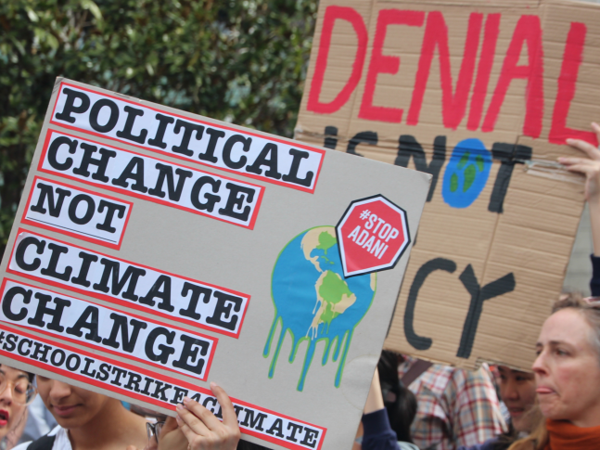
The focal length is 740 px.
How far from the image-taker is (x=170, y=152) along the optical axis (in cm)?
202

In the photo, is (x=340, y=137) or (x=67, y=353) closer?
(x=67, y=353)

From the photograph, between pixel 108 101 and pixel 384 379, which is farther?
pixel 384 379

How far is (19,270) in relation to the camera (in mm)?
2002

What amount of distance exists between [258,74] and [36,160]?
479 cm

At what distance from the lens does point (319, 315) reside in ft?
6.26

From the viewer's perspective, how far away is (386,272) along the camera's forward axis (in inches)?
74.8

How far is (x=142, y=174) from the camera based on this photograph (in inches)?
79.5

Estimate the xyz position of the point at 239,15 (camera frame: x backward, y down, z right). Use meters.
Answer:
(-6.69, -1.89, -0.54)

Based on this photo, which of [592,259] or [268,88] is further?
[268,88]

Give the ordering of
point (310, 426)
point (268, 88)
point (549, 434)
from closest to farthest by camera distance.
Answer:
point (310, 426), point (549, 434), point (268, 88)

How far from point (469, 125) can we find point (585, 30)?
0.52 m

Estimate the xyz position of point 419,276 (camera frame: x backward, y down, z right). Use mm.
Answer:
(-2678, 186, 437)

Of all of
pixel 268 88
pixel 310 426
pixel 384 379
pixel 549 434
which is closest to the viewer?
pixel 310 426

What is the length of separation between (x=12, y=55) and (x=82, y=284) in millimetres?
4376

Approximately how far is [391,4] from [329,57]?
32 centimetres

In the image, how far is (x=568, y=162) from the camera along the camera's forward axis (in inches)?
101

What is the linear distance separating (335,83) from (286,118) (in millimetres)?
3982

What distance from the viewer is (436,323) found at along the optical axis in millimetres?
2623

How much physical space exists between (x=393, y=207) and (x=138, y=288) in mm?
706

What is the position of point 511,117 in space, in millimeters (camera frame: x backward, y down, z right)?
(-2661, -392, 770)

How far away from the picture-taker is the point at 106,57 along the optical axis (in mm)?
5842

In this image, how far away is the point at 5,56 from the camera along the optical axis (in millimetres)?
5821
